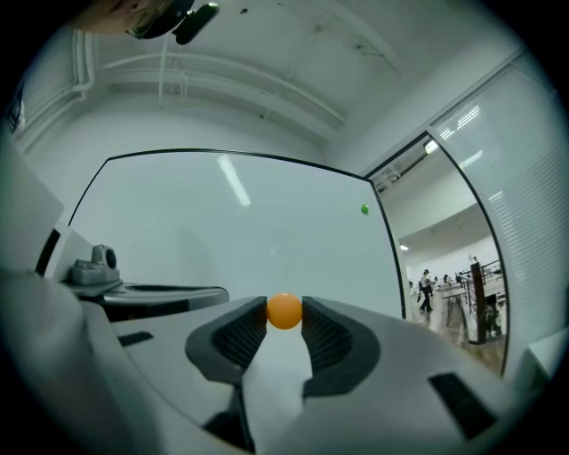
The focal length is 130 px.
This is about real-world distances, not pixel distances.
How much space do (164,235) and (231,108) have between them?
6.245 feet

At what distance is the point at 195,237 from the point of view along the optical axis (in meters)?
0.25

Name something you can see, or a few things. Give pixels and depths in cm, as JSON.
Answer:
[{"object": "magnet", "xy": [364, 210], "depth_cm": 39.3}]

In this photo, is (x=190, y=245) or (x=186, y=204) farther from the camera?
(x=186, y=204)

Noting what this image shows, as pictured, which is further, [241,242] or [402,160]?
[402,160]

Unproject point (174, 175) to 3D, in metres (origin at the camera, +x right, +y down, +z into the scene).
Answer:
(-0.312, -0.149, 0.299)

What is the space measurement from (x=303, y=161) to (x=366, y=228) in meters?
0.30

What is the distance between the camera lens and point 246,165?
367 millimetres

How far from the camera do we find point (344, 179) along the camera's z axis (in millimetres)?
444

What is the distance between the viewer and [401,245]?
87.85 inches

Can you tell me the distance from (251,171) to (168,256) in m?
0.30

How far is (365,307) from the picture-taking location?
267 millimetres

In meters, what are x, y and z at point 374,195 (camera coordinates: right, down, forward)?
(0.339, -0.125, 0.450)

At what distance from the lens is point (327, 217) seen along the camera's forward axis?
35.1cm

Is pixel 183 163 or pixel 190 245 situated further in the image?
pixel 183 163

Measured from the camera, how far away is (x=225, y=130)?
3.725 ft

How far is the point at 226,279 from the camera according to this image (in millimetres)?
235

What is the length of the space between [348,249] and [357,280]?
81mm
